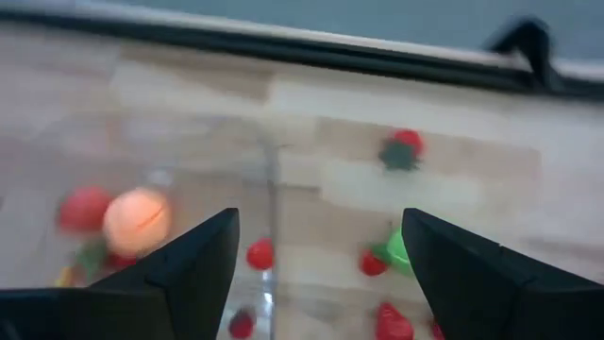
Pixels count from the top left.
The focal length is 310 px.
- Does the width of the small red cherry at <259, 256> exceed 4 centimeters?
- nope
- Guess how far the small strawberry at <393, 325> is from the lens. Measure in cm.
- It's roughly 25.7 centimeters from the lens.
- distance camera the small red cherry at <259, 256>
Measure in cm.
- Around 27.2 centimeters.
